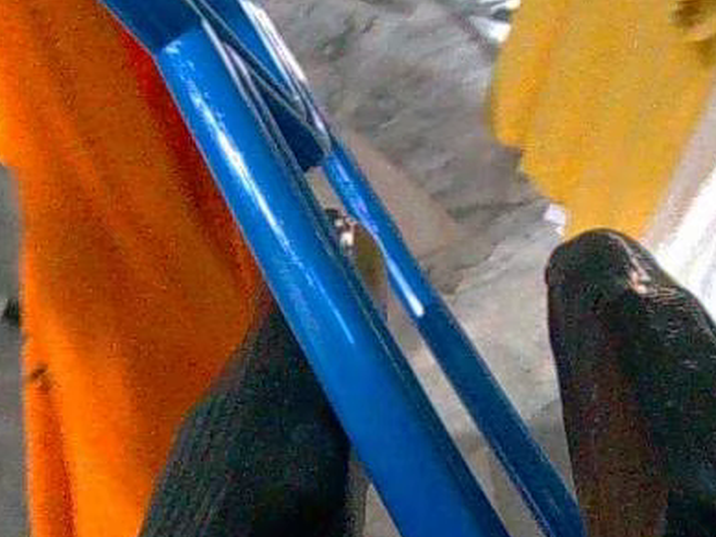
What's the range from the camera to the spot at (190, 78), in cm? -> In this image, the depth of the spot at (190, 78) is roughly 7.2 centimeters.
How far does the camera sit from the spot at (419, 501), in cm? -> The estimated depth of the spot at (419, 501) from the camera is 6.6 centimeters.
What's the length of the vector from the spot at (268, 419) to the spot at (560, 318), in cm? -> The 3D distance between the spot at (268, 419) and the spot at (560, 318) comes to 4.1 centimeters.
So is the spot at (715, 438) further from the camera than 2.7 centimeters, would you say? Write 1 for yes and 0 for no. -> 1
